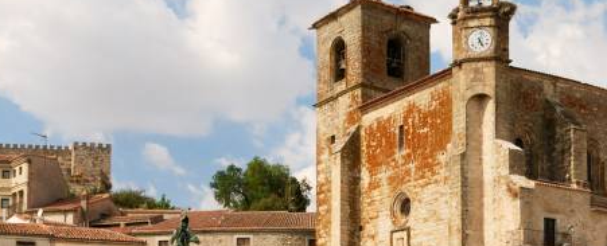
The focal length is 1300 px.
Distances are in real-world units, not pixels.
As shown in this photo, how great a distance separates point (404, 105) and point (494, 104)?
16.7 feet

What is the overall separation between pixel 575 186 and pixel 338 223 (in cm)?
951

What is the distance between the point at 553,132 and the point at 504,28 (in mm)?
4772

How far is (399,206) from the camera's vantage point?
48.1 m

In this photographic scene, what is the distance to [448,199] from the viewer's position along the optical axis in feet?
148

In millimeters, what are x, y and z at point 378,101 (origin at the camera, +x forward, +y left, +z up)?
(50407, -2919, 834)

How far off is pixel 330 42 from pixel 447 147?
10049 mm

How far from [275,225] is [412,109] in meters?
14.8

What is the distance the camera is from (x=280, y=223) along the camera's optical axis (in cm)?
6110

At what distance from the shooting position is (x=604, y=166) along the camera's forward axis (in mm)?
49686

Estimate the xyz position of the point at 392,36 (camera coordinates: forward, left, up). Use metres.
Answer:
(53.27, -3.63, 3.52)

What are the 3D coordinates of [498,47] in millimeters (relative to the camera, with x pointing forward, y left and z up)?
(44845, -6733, 2602)

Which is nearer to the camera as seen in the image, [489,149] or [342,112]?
[489,149]

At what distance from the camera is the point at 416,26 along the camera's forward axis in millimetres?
54091

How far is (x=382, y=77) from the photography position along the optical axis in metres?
52.5

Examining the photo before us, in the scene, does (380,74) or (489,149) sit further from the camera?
(380,74)

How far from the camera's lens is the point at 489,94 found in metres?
44.6

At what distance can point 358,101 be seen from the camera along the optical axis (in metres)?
51.8

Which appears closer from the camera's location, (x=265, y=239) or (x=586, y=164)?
(x=586, y=164)

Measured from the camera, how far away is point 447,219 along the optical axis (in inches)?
1779

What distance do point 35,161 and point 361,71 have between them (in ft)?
109
